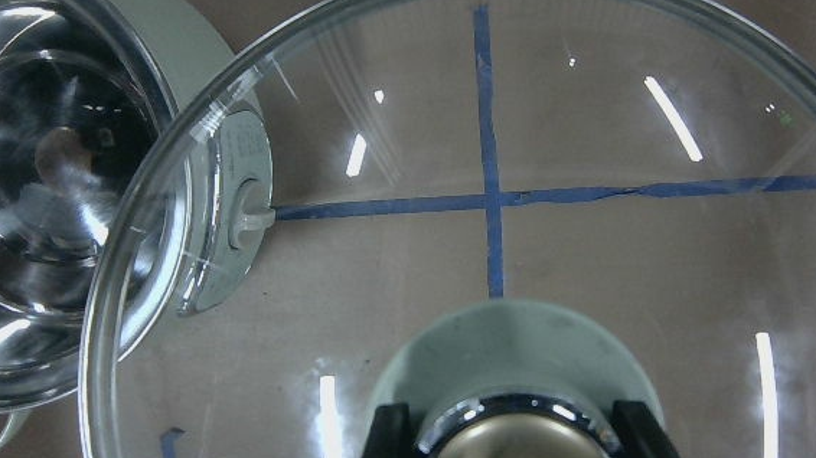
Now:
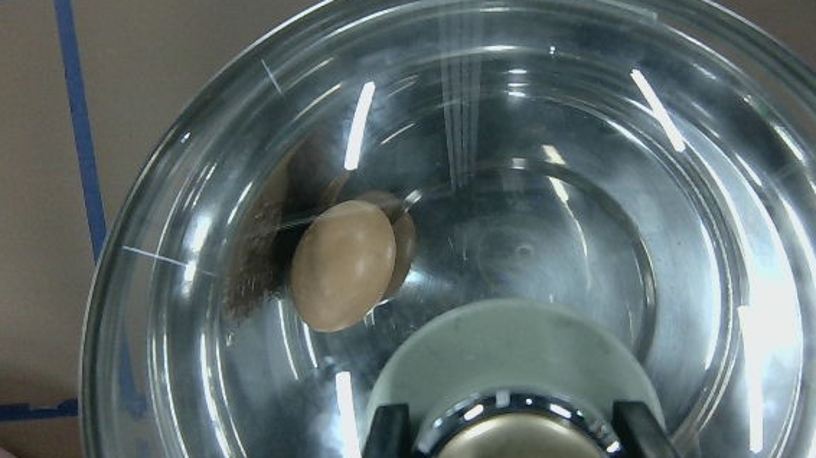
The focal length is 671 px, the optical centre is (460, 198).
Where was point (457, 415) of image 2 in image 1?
moved
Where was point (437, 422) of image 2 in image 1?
moved
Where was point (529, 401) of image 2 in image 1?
moved
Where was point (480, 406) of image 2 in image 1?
moved
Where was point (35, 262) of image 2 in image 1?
out of view
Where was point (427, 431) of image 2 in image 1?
moved
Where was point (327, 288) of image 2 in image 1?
out of view
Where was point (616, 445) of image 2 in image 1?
moved
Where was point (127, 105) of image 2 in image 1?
out of view
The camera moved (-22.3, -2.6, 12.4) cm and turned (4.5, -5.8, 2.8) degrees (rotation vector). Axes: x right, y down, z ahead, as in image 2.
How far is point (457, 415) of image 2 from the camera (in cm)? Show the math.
Same point in image 1: it moved, so can't triangulate
Estimated depth ~ 13.6 cm
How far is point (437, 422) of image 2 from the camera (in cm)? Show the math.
Same point in image 1: it moved, so can't triangulate
Estimated depth ~ 13.7 cm
